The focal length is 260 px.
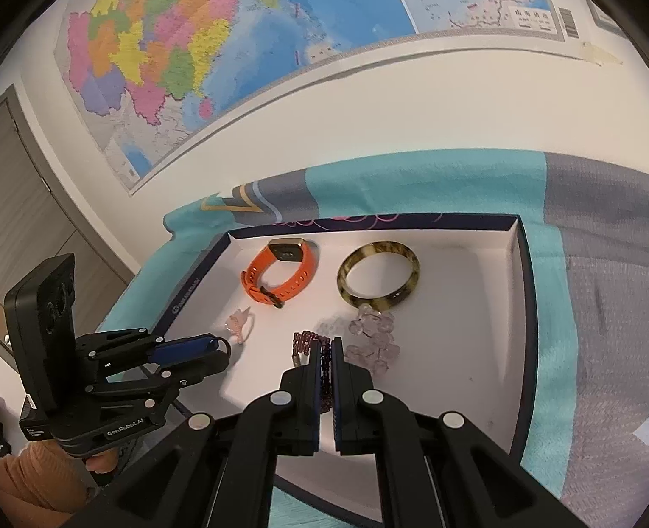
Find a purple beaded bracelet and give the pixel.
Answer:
[306, 340]

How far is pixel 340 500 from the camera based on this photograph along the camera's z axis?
91mm

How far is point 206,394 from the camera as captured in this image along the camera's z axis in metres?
0.175

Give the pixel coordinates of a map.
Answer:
(186, 62)

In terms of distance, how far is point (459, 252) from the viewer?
174 millimetres

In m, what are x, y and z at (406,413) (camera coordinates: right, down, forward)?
(0.025, 0.044, 0.065)

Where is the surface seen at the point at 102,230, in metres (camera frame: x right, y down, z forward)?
(-1.188, -0.208, 1.015)

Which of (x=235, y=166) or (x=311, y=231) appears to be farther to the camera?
(x=235, y=166)

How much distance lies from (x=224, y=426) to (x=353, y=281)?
147mm

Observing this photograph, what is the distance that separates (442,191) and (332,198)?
0.408 feet

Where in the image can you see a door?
(20, 202)

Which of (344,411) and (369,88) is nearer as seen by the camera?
(344,411)

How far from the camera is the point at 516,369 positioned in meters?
0.099

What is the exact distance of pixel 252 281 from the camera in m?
0.236

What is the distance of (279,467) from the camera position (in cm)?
11.5

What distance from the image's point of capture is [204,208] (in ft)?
1.395

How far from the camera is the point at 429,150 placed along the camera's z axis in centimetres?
21.9

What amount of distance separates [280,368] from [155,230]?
0.748 m

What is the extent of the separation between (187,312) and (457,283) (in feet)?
0.835

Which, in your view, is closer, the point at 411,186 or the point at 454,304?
the point at 454,304
